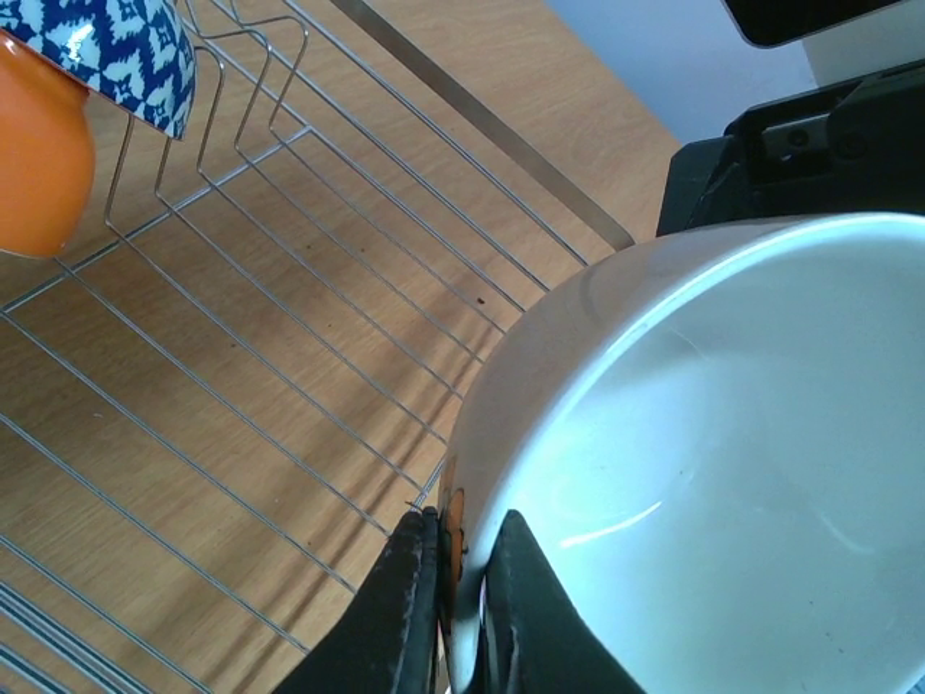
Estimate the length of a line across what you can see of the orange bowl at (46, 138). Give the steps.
Physical size: about 6.8 cm
Edges: (47, 62), (47, 256)
Size in the image = 256 - 62 = 194 px
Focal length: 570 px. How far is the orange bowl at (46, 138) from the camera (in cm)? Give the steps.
Depth = focal length * physical size / size in the image = 570 * 6.8 / 194 = 20.0 cm
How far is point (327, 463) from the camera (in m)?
0.296
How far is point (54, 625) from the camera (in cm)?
21.1
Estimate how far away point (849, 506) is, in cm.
14.0
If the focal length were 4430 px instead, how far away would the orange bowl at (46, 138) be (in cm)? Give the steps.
Depth = focal length * physical size / size in the image = 4430 * 6.8 / 194 = 155.3 cm
